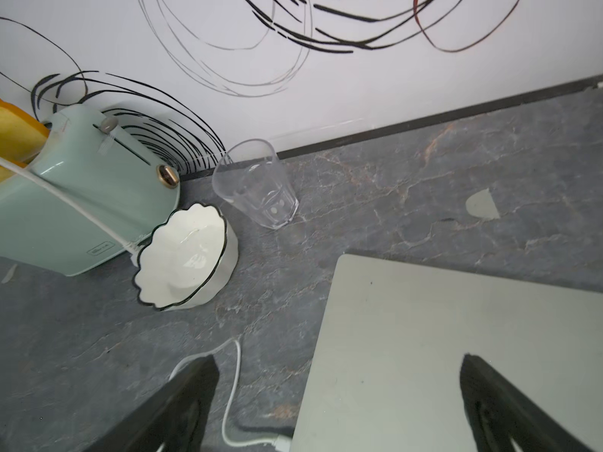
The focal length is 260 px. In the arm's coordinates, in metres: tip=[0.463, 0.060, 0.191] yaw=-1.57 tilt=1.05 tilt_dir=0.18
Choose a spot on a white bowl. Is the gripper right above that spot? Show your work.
White bowl: at (188, 260)
Spot straight below the gripper: (395, 385)
Offset right in the image ≈ -0.281 m
Offset up in the image ≈ 0.145 m
Image right, in the arm's axes = (cos(yaw), sin(yaw)) = (cos(-1.57), sin(-1.57)) = (0.001, -1.000)
Image up, in the arm's axes = (-sin(yaw), cos(yaw)) = (1.000, 0.001)
Move = offset right * image right + offset up * image up = -0.281 * (0.001, -1.000) + 0.145 * (1.000, 0.001) = (0.145, 0.281) m
New position = tip + move = (0.463, 0.060) + (0.145, 0.281) = (0.608, 0.341) m
Distance to move = sqrt(0.145^2 + 0.281^2) = 0.316 m
Lined up (within 0.02 m)? 0.316 >= 0.02, so no
